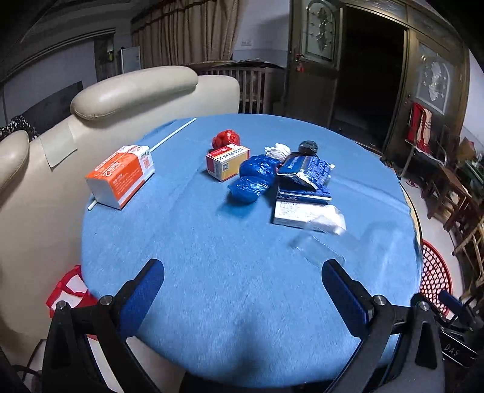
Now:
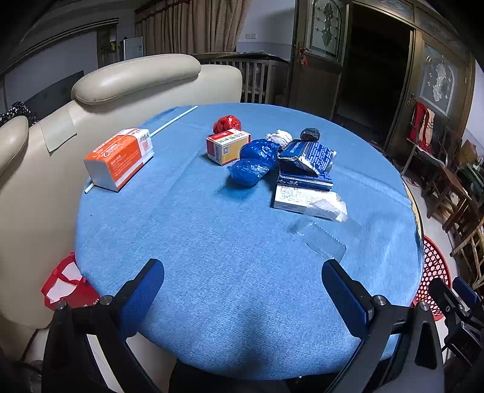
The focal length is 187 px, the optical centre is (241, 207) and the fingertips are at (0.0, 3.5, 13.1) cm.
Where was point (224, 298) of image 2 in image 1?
[227, 313]
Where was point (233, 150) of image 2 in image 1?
[232, 166]
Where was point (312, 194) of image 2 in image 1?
[311, 209]
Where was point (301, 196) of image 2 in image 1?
[300, 211]
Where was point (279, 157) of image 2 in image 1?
[277, 173]
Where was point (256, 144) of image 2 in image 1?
[255, 161]
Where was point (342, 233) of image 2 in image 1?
[340, 245]
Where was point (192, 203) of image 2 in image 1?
[194, 221]
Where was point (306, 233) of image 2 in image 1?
[305, 248]
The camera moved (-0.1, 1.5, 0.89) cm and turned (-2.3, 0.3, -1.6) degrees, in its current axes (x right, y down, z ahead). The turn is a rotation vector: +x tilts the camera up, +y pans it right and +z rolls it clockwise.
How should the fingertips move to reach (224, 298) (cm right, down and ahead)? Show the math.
Same point in image 1: (227, 313)
Lens distortion: too large to triangulate
Estimated depth ~ 18.3 cm
Right of the camera ~ -1.9 cm
Down from the camera ~ 9.7 cm
From the fingertips = (right, down, depth) - fingertips = (-1.9, 9.7, 18.3) - (0.0, 3.5, 13.1) = (-1.9, 6.2, 5.2) cm
Between the fingers? no
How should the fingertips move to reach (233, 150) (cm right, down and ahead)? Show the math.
Same point in image 1: (232, 166)
Lens distortion: small
Corrected for the turn = (232, 166) rotated by (2.3, -0.3, 1.6) degrees = (232, 158)
Parallax in y = 158 - 150 = 8 px, too small to triangulate
Estimated depth ~ 35.2 cm
Right of the camera ~ -1.7 cm
Down from the camera ~ -11.2 cm
From the fingertips = (right, down, depth) - fingertips = (-1.7, -11.2, 35.2) - (0.0, 3.5, 13.1) = (-1.7, -14.7, 22.1) cm
Between the fingers? no
